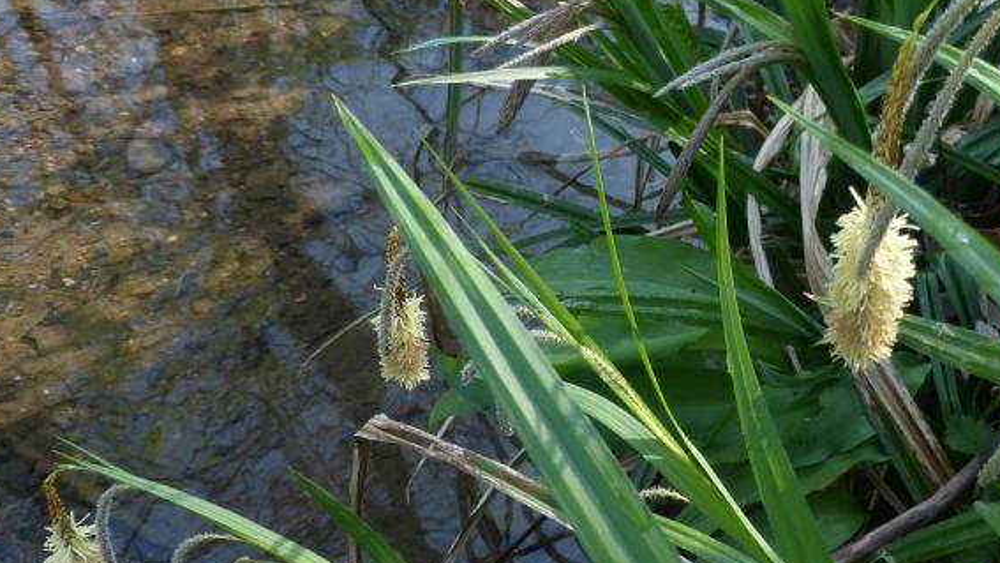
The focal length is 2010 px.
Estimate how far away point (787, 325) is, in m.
1.132
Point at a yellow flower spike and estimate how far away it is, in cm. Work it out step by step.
Location: (868, 286)
Opposite edges: (859, 371), (875, 196)
Size in pixels = √((875 − 859)² + (371 − 196)²) = 176 px
Physical size ≈ 5.9 cm
Distance = focal length × physical size ÷ size in pixels = 2010 × 5.9 ÷ 176 = 67.4 cm
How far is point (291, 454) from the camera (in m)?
1.357
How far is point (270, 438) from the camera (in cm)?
137.1
